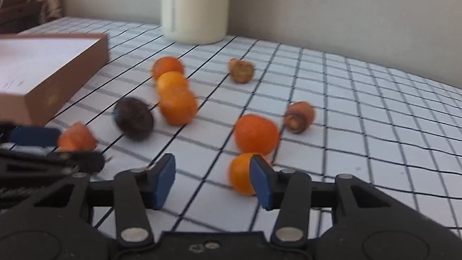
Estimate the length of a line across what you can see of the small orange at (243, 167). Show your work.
Real size: about 3.0 cm
Edges: (238, 193), (247, 153)
Apparent size = sqrt((247 - 238)^2 + (193 - 153)^2) = 41 px
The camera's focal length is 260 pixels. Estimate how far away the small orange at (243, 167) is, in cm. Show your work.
Depth = focal length * real size / apparent size = 260 * 3.0 / 41 = 19.0 cm
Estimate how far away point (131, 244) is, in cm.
5.3
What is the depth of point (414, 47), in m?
0.436
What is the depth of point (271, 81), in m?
0.367
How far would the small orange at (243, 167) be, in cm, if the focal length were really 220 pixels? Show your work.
Depth = focal length * real size / apparent size = 220 * 3.0 / 41 = 16.1 cm
